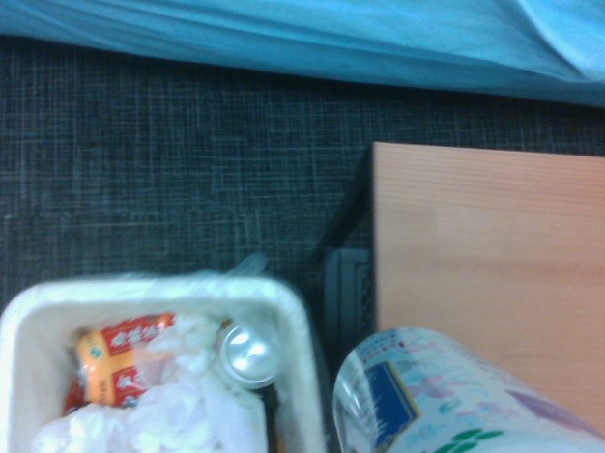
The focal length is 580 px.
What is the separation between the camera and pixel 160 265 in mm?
766

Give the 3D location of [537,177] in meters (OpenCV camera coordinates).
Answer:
(0.144, -0.030, 0.362)

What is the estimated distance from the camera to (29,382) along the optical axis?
0.42m

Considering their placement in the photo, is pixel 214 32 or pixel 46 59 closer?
pixel 214 32

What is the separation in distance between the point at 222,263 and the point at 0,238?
282 mm

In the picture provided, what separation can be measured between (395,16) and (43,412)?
0.47 metres

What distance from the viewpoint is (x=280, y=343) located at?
0.44 meters

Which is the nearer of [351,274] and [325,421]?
[325,421]

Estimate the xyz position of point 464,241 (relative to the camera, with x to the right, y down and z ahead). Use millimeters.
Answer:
(98, 9, 356)

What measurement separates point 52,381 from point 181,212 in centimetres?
34.9

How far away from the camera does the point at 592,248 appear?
0.36 metres

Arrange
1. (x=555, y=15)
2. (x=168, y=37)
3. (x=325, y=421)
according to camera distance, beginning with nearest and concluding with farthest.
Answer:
(x=325, y=421), (x=555, y=15), (x=168, y=37)

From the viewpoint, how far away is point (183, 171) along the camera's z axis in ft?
2.58

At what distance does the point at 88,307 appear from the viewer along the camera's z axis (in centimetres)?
41.6

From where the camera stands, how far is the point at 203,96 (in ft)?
2.63

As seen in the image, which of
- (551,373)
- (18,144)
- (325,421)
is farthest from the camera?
(18,144)

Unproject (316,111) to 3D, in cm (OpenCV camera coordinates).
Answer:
(1.9, -16.0, 81.1)

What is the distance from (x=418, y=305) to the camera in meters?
0.35

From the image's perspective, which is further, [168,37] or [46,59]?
[46,59]

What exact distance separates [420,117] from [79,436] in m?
0.59

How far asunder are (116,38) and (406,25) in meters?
0.34

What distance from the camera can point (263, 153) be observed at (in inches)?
31.37

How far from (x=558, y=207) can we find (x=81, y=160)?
61.4 cm
